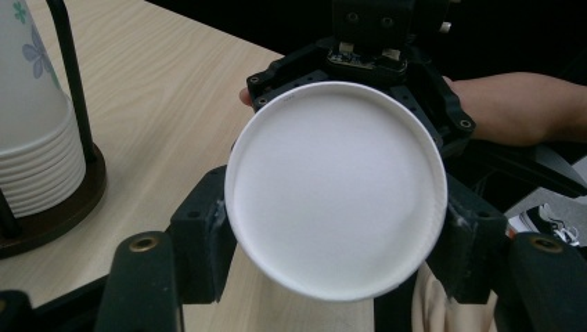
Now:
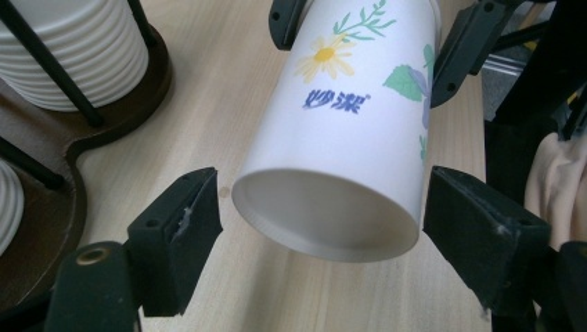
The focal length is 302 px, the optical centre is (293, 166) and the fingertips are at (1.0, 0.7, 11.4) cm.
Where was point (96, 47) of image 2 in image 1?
[37, 168]
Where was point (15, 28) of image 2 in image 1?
out of view
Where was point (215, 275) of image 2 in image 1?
out of view
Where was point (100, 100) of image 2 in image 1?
[25, 211]
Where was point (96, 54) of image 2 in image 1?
[35, 173]
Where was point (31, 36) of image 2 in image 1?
out of view
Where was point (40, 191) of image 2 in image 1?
out of view
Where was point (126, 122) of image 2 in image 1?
[46, 233]
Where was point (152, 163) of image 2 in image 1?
[65, 276]
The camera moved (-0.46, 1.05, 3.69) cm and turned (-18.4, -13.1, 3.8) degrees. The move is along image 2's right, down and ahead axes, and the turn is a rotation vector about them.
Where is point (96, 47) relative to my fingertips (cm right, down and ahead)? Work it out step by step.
In image 1: (37, 168)
Lens distortion: small
With the camera's turn undone = (37, 168) rotated by (18.4, 13.1, -3.8) degrees = (129, 88)
Parallax in y = 88 - 47 = 41 px
Pixels from centre = 88 - 166 = -78 px
Depth = (focal length · move down - pixels from centre · move ahead) / parallax = (302 · 1.05 - (-78) · 3.69) / 41 = (317.1 - (-287.82)) / 41 = 604.92 / 41 = 14.8 cm
Right of the camera ≈ -9.8 cm
Down from the camera ≈ -5.9 cm
From the fingertips = (right, down, depth) - fingertips = (-9.8, -5.9, 14.8) - (1.0, 0.7, 11.4) = (-10.8, -6.6, 3.4) cm
Between the fingers? no
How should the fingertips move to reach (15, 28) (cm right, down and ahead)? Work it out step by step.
In image 1: out of view, so can't triangulate
Depth ≈ 10.8 cm
Right of the camera = (x - centre x) · depth / focal length = (15 - 293) · 10.8 / 302 = -9.9 cm
Down from the camera = (y - centre y) · depth / focal length = (28 - 166) · 10.8 / 302 = -4.9 cm
From the fingertips = (right, down, depth) - fingertips = (-9.9, -4.9, 10.8) - (1.0, 0.7, 11.4) = (-10.9, -5.6, -0.6) cm
Between the fingers? no
